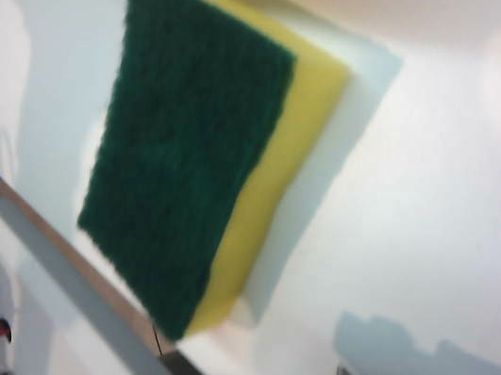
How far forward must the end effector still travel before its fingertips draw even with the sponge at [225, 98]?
0.054 m
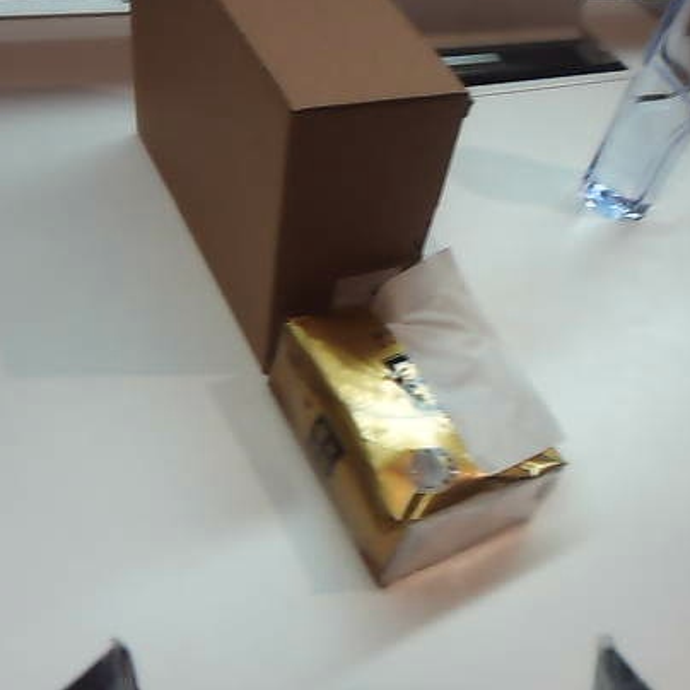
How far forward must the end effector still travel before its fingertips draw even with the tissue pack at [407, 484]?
0.219 m
